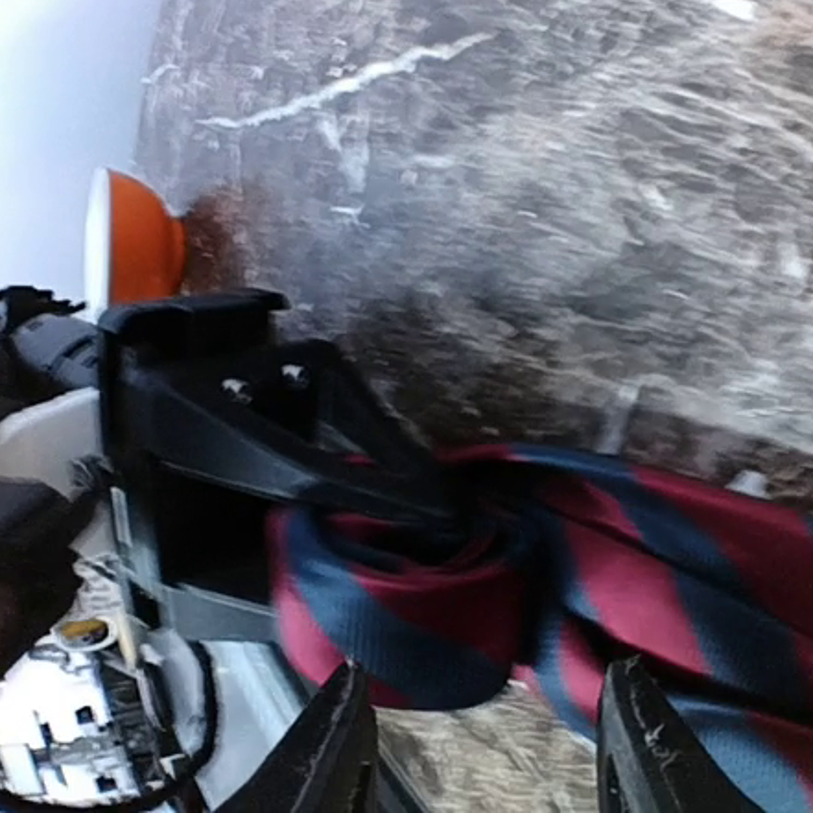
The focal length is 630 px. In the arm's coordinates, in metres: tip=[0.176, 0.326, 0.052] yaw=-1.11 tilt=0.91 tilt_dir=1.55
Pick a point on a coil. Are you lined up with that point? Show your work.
Coil: pixel (412, 581)
Where the gripper would land if lowered straight down: (619, 625)
Offset right in the image ≈ -0.024 m
Offset up in the image ≈ 0.012 m
Image right, in the arm's axes = (cos(yaw), sin(yaw)) = (cos(-1.11), sin(-1.11)) = (0.445, -0.896)
Image up, in the arm's axes = (-sin(yaw), cos(yaw)) = (0.896, 0.445)
Move = offset right × image right + offset up × image up = -0.024 × (0.445, -0.896) + 0.012 × (0.896, 0.445) = (0.000, 0.027) m
Goal = tip + move = (0.176, 0.326) + (0.000, 0.027) = (0.176, 0.353) m
Distance to move = √(0.000² + 0.027²) = 0.027 m
Lined up (within 0.02 m)? 0.027 ≥ 0.02, so no
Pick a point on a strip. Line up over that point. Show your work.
Strip: pixel (797, 612)
Where the gripper would land if lowered straight down: (619, 625)
Offset right in the image ≈ 0.037 m
Offset up in the image ≈ 0.013 m
Image right, in the arm's axes = (cos(yaw), sin(yaw)) = (cos(-1.11), sin(-1.11)) = (0.445, -0.896)
Image up, in the arm's axes = (-sin(yaw), cos(yaw)) = (0.896, 0.445)
Move = offset right × image right + offset up × image up = 0.037 × (0.445, -0.896) + 0.013 × (0.896, 0.445) = (0.028, -0.027) m
Goal = tip + move = (0.176, 0.326) + (0.028, -0.027) = (0.204, 0.299) m
Distance to move = √(0.028² + (-0.027)²) = 0.039 m
Lined up already (within 0.02 m)? 0.039 ≥ 0.02, so no
